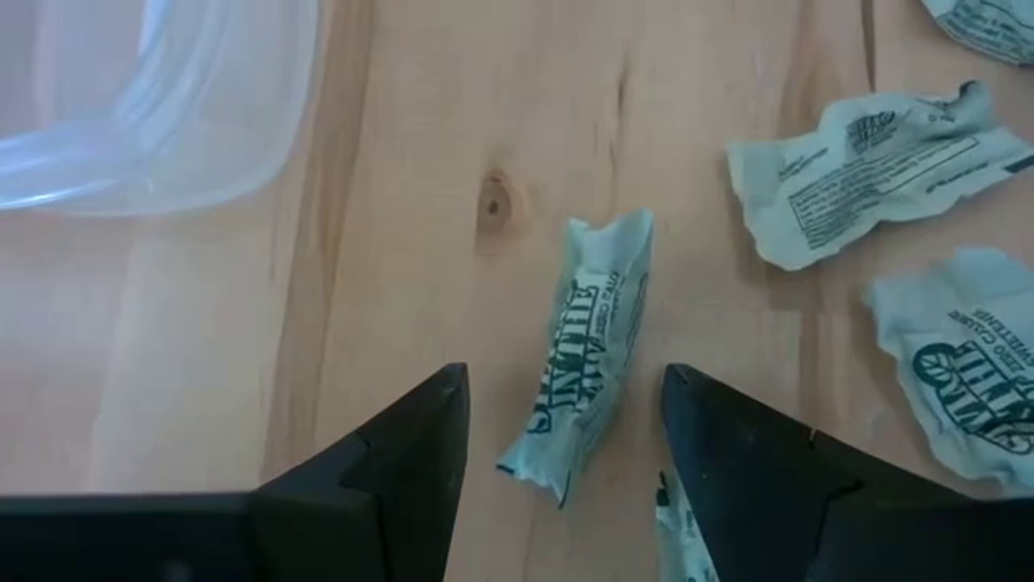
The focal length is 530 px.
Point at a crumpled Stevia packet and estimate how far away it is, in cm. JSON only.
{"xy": [585, 351], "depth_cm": 10.4}
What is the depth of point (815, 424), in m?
0.105
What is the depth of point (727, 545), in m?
0.081
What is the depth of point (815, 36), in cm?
11.8
